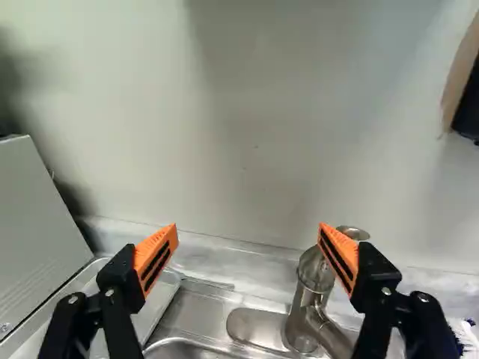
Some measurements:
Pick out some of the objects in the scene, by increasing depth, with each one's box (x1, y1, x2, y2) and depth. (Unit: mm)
- metal faucet: [284, 226, 369, 359]; 226 mm
- stainless steel sink: [144, 280, 301, 359]; 322 mm

